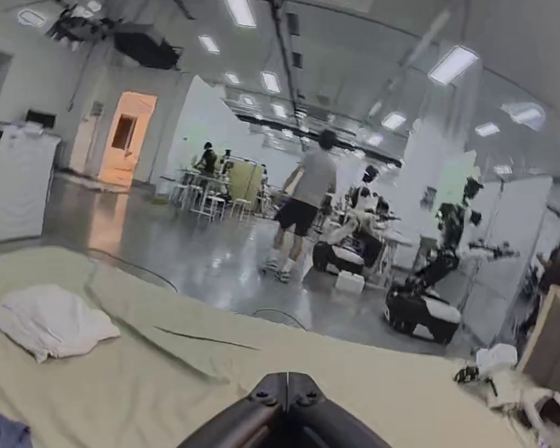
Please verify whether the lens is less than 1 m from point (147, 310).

Yep.

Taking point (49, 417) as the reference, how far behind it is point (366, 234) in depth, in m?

4.30

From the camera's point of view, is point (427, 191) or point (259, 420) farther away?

point (427, 191)

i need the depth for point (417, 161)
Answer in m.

5.66

